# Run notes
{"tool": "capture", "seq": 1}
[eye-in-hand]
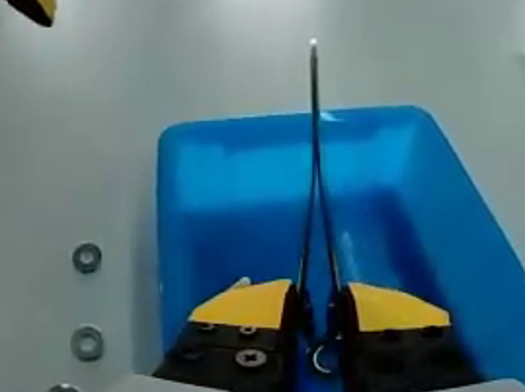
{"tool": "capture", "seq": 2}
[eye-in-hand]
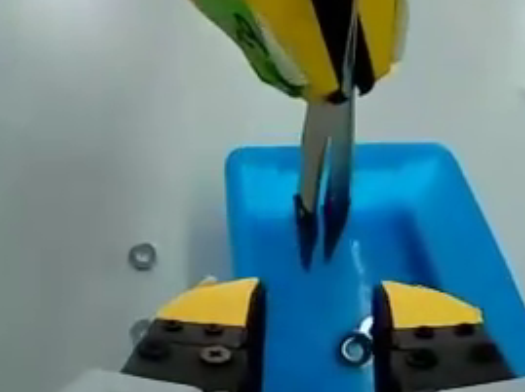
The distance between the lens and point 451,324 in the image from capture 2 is 8.5 cm.
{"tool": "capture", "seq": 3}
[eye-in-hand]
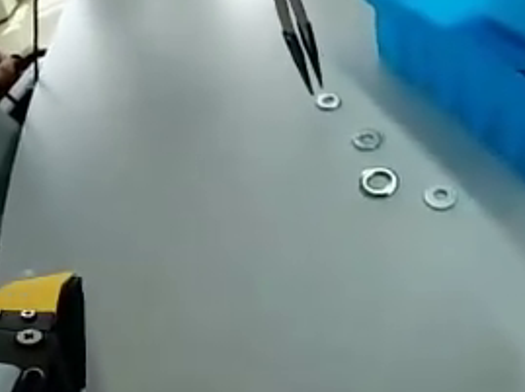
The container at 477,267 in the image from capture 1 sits 14.8 cm from the camera.
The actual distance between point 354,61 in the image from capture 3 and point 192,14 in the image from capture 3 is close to 20.0 cm.
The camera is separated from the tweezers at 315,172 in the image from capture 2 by 10.0 cm.
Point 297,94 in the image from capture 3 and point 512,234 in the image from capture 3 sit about 15.7 cm from each other.
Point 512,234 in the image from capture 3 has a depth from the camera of 15.7 cm.
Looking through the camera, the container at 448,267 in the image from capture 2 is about 20.7 cm away.
